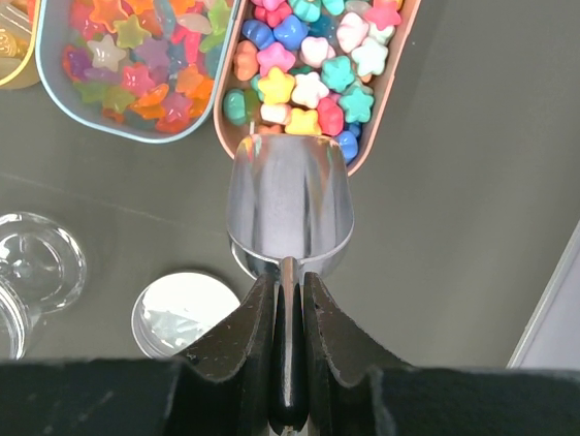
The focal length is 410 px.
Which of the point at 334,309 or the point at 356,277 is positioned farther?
the point at 356,277

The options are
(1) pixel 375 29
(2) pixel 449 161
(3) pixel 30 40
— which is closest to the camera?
(3) pixel 30 40

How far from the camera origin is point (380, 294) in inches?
13.22

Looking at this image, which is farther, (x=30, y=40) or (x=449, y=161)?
(x=449, y=161)

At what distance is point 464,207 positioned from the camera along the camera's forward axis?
0.321 meters

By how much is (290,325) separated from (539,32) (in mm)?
302

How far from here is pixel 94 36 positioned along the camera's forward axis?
0.253m

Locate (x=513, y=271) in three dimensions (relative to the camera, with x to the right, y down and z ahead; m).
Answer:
(0.193, 0.046, 0.341)

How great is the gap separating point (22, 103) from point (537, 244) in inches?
16.05

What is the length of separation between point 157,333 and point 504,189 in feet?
0.989

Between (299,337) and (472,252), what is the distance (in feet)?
0.879

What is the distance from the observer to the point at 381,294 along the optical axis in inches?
13.23

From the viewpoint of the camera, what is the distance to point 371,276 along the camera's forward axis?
1.085 ft

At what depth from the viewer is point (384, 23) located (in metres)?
0.256

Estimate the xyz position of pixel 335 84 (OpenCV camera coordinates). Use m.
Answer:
(0.030, -0.086, 0.261)

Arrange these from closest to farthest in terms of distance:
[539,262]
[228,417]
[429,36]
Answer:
[228,417], [429,36], [539,262]

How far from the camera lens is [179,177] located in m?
0.297

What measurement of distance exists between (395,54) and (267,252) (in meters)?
0.168

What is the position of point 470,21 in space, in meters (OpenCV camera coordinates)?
(0.128, -0.139, 0.283)

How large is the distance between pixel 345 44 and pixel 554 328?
1.031ft

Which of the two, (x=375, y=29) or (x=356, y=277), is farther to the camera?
(x=356, y=277)

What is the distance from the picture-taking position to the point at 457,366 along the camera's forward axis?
36.3 cm

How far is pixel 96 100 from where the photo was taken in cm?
25.9
